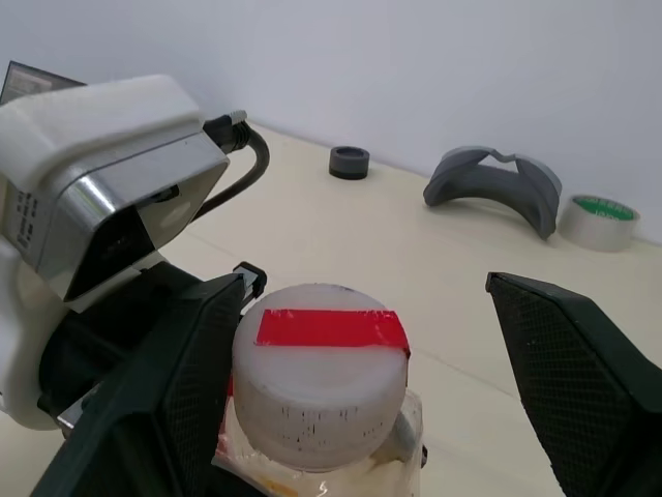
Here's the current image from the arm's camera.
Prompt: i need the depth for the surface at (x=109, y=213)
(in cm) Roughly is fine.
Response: approximately 8 cm

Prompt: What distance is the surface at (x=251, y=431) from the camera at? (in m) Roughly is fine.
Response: approximately 0.09 m

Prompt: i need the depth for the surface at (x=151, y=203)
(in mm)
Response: approximately 93 mm

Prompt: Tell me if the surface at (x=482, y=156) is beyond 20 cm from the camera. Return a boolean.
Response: true

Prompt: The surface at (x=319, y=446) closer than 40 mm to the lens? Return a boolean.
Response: false

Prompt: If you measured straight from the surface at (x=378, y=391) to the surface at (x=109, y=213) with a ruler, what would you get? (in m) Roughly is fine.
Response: approximately 0.06 m

